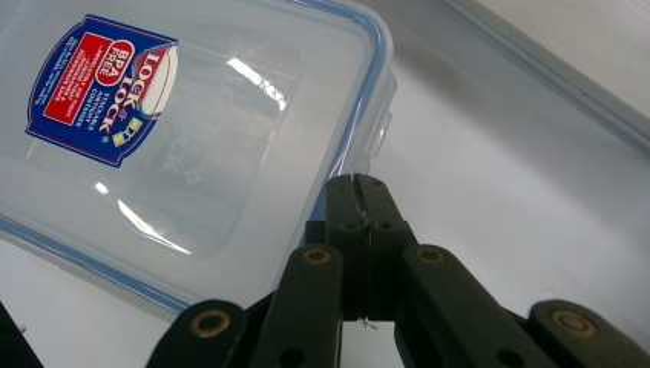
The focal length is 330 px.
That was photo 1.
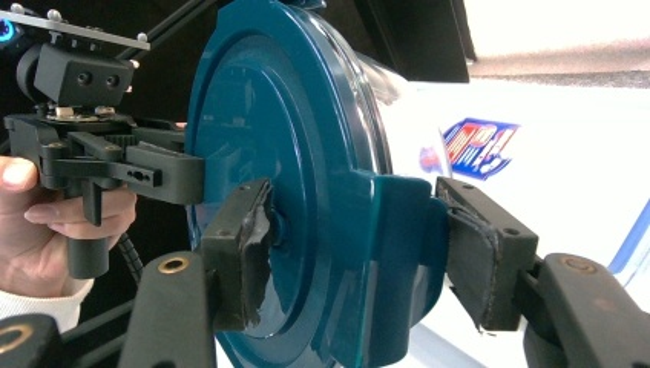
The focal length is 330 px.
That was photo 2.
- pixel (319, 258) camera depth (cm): 10.2
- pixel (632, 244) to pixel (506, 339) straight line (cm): 16.6
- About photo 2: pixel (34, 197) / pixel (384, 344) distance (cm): 23.5
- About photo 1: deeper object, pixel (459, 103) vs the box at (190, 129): pixel (459, 103)
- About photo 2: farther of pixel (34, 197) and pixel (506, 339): pixel (506, 339)
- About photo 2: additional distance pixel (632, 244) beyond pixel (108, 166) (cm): 19.4
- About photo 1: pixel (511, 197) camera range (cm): 16.7
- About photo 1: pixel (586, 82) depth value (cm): 16.0
